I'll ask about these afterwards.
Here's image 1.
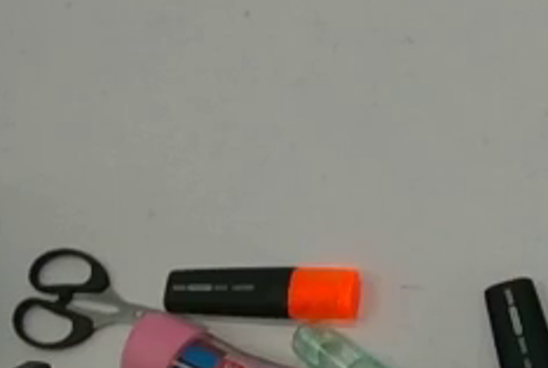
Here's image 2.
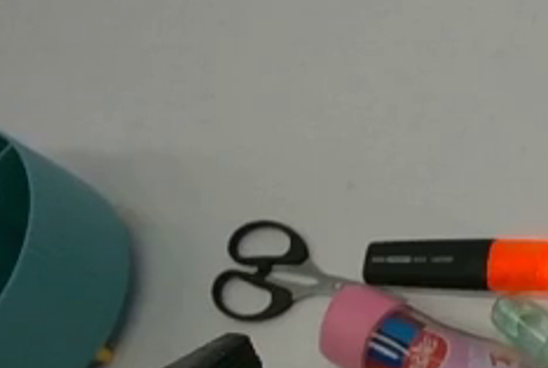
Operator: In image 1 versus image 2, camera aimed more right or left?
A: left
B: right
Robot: B
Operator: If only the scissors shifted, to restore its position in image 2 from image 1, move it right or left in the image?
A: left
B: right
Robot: B
